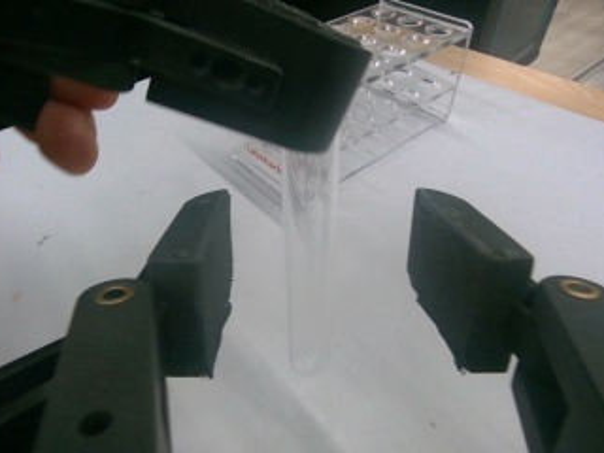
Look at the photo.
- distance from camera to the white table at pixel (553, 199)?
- Close to 261 millimeters.
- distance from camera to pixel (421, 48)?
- Close to 262 millimeters.
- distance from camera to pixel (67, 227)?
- Close to 253 millimeters.
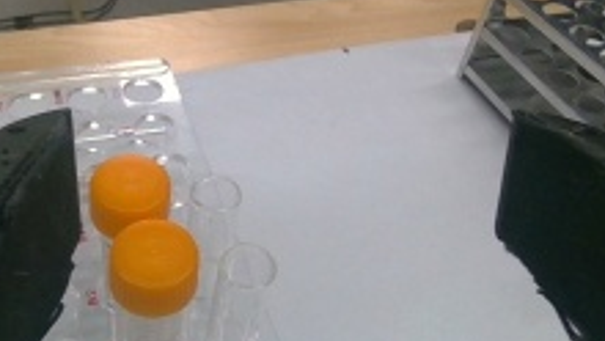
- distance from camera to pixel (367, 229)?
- Close to 314 millimeters.
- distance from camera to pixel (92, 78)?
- Close to 249 millimeters.
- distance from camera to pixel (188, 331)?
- Close to 178 millimeters.
